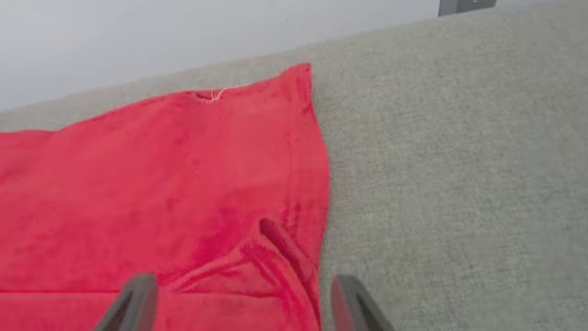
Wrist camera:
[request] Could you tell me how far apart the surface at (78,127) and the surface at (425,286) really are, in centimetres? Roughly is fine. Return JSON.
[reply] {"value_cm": 23}
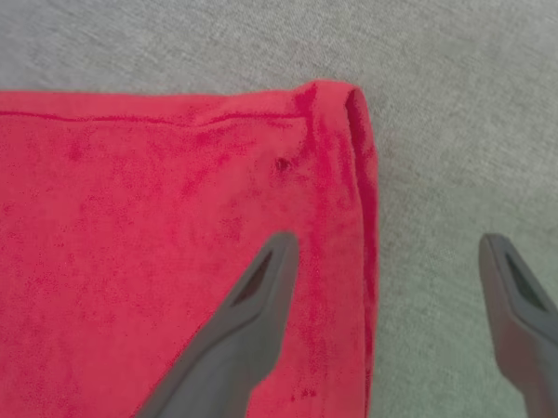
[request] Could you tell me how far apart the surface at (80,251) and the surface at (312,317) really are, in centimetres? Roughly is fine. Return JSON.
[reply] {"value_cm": 8}
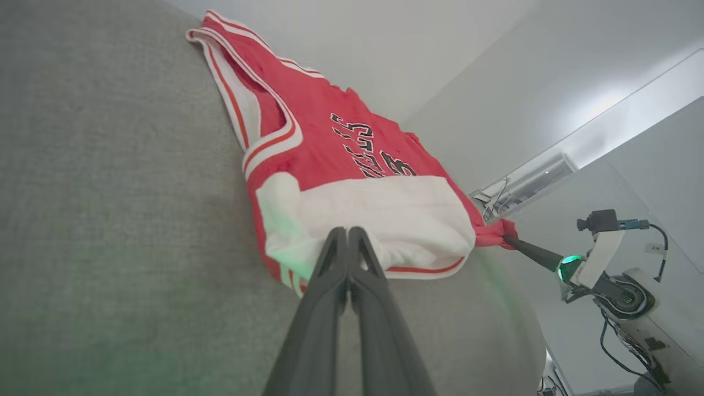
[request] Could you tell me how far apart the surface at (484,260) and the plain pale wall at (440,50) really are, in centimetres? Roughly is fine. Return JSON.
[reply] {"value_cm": 49}
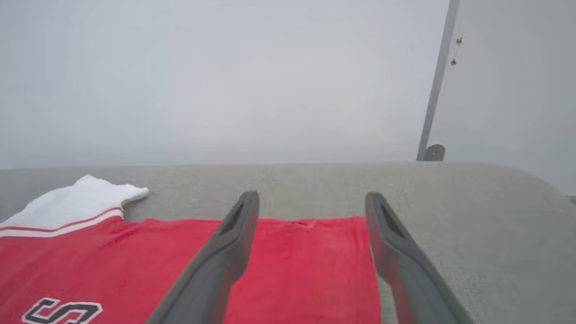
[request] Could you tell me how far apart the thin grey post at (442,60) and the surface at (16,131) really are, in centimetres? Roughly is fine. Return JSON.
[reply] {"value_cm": 93}
